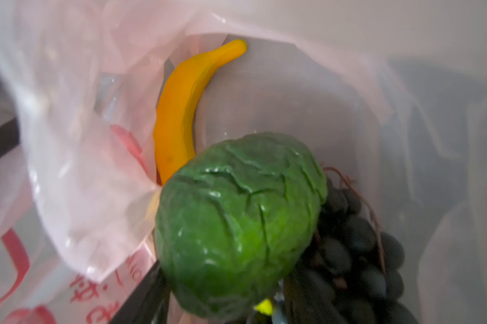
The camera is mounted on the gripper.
Question: From the camera, how far is the long yellow plastic banana @ column 186, row 83?
1. 361 mm
2. 180 mm
3. 725 mm
4. 89 mm
Answer: 2

Question: Can I get the width of the green wrinkled plastic fruit?
1. 40 mm
2. 72 mm
Answer: 2

Question: Depth to the green wrinkled plastic fruit, please.
1. 73 mm
2. 121 mm
Answer: 1

